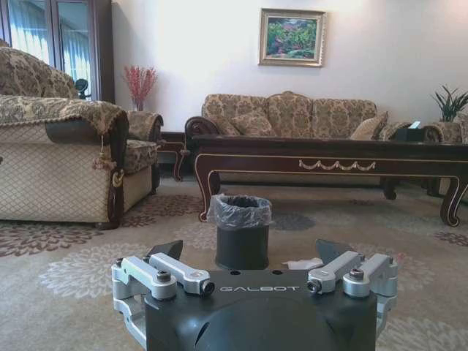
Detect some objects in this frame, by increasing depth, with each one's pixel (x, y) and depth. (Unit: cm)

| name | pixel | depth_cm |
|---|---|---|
| black trash can | [243, 222] | 108.1 |
| floral patterned sofa | [64, 157] | 143.3 |
| dark wooden coffee table | [215, 154] | 167.6 |
| black tissue box | [405, 134] | 186.1 |
| wooden side table | [174, 142] | 290.2 |
| dark wooden glass cabinet | [74, 37] | 314.8 |
| floral patterned sofa | [289, 114] | 339.5 |
| green potted plant | [450, 104] | 348.0 |
| red flower bouquet | [140, 81] | 348.1 |
| gold framed painting | [289, 37] | 353.4 |

